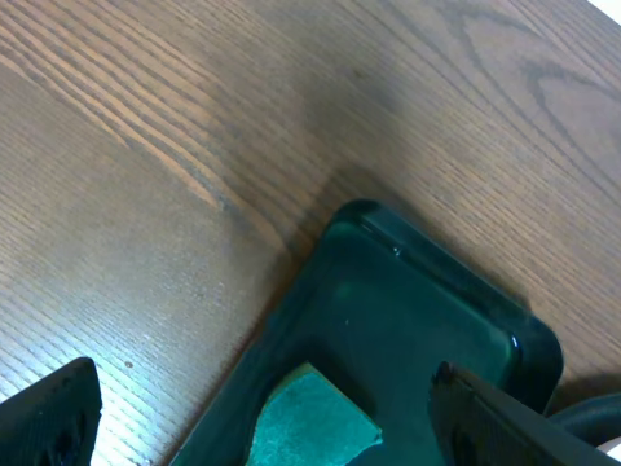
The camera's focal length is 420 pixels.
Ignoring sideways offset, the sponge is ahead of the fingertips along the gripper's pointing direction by 105 millimetres.
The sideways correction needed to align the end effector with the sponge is 31 millimetres to the right.
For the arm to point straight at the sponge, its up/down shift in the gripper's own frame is 148 millimetres down.
